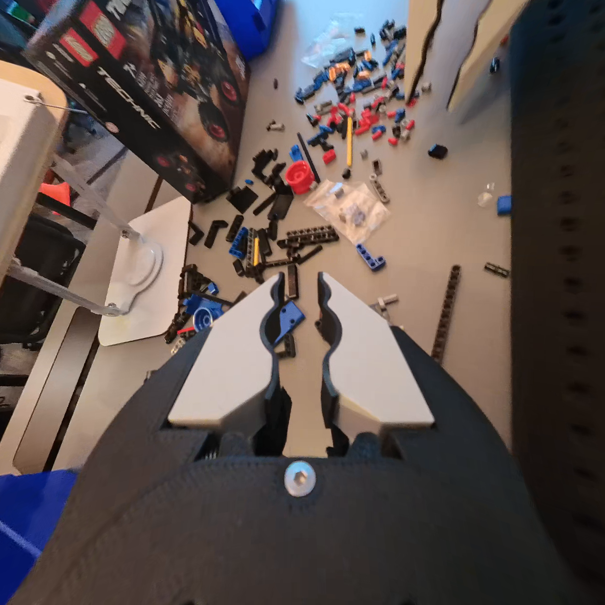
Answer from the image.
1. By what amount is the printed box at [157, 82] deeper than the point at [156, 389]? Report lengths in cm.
Something like 19.2 centimetres.
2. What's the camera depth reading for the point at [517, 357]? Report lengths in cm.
The point at [517, 357] sits about 16.5 centimetres away.
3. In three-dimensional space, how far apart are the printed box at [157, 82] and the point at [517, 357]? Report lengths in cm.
Estimated: 40.5 centimetres.
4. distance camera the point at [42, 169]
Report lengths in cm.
I'd say 26.0 centimetres.
